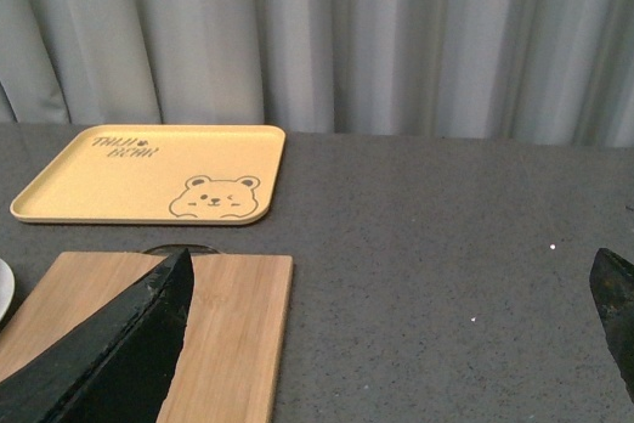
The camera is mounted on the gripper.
> Robot, how far forward along the tool axis is the cutting board at (221, 395) from your fingertips? [millimeters] A rough figure will do. Just the number.
140
> What lateral correction lines the TCP up with the cutting board at (221, 395)? [millimeters] A rough figure will do. Just the number. Positive means left.
+97
> Please tell me how far I should go up or down in the tool frame to center on the cutting board at (221, 395). [millimeters] A rough figure will do. Just the number. Use signs: + is down.
+262
